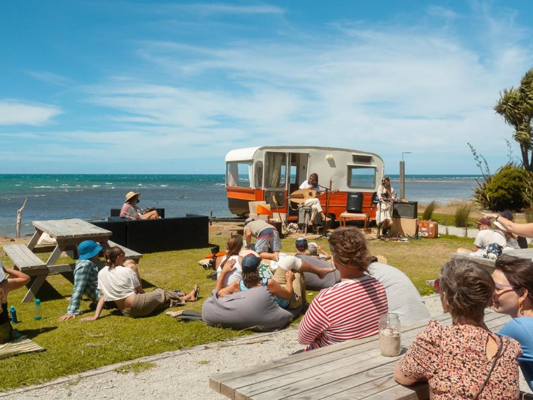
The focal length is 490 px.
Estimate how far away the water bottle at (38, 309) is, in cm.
540.6
